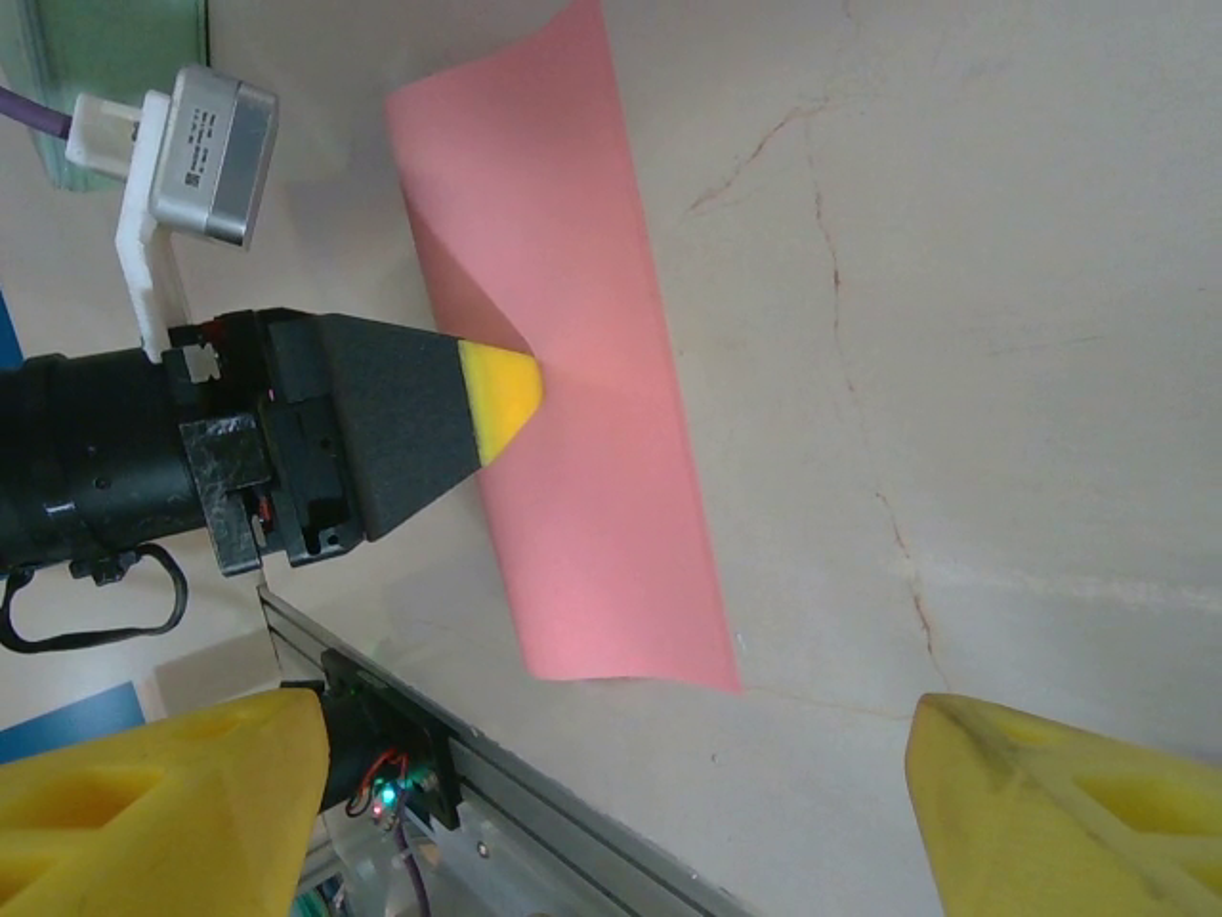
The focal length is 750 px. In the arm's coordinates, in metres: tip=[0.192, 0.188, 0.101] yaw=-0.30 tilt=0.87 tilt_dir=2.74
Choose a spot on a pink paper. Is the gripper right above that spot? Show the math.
Pink paper: pixel (510, 142)
Spot straight below the gripper: (970, 516)
Error right in the image ≈ -0.158 m
Error up in the image ≈ 0.070 m
Image right, in the arm's axes = (cos(yaw), sin(yaw)) = (cos(-0.30), sin(-0.30)) = (0.955, -0.296)
Image up, in the arm's axes = (-sin(yaw), cos(yaw)) = (0.296, 0.955)
Move = error right × image right + error up × image up = -0.158 × (0.955, -0.296) + 0.070 × (0.296, 0.955) = (-0.130, 0.114) m
Goal = tip + move = (0.192, 0.188) + (-0.130, 0.114) = (0.062, 0.302) m
Distance to move = √((-0.130)² + 0.114²) = 0.173 m
Lined up (within 0.02 m)? 0.173 ≥ 0.02, so no
